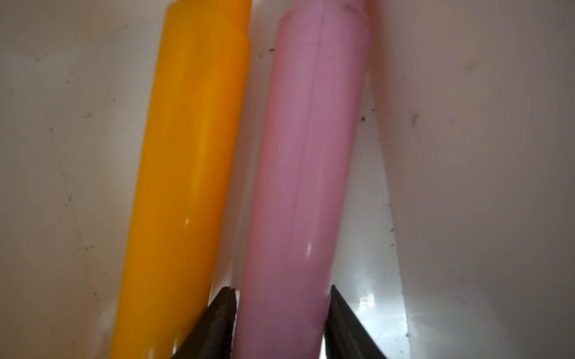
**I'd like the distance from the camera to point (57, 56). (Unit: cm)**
Approximately 10cm.

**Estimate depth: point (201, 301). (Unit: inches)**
I'd say 3in.

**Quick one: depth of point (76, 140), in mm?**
About 103mm from the camera.

